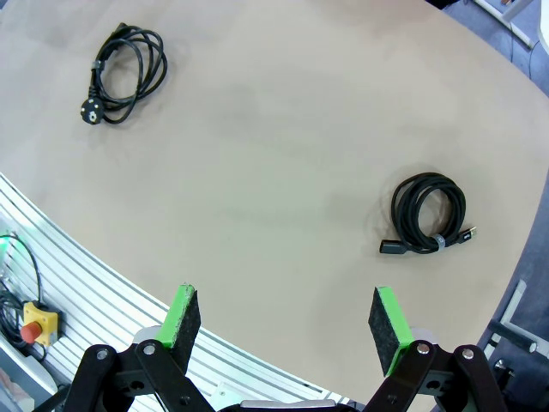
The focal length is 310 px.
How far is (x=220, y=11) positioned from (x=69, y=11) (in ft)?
1.043

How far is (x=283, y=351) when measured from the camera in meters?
0.382

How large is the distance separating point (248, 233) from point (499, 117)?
1.373ft

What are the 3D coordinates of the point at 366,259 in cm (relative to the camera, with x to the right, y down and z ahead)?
(11.6, 5.9, 38.0)

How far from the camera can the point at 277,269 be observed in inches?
15.08

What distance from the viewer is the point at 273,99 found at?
38.5cm

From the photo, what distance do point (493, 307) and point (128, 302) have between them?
2.081 ft

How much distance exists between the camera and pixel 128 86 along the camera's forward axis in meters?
0.392

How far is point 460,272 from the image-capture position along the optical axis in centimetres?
37.6

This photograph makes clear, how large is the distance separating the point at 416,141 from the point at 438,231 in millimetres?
124

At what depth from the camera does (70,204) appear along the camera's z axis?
39.3 centimetres

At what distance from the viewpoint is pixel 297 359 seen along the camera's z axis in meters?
0.381

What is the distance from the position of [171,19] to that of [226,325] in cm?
45.3

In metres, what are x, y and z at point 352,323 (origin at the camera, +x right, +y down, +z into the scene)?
(0.101, 0.143, 0.380)

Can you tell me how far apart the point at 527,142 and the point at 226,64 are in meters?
0.483

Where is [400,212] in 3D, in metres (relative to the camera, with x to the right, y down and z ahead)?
(0.154, -0.001, 0.364)

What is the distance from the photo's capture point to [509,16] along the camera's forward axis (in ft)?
3.926

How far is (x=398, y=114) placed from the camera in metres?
0.381
